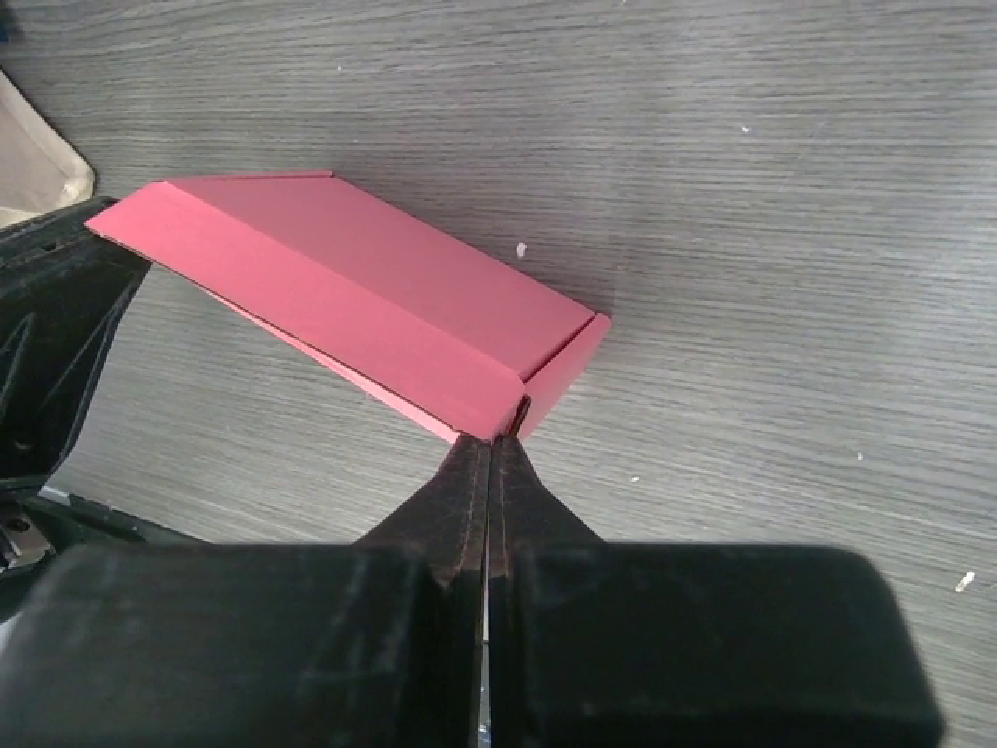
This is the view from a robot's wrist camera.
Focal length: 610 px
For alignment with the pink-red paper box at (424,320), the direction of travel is left.
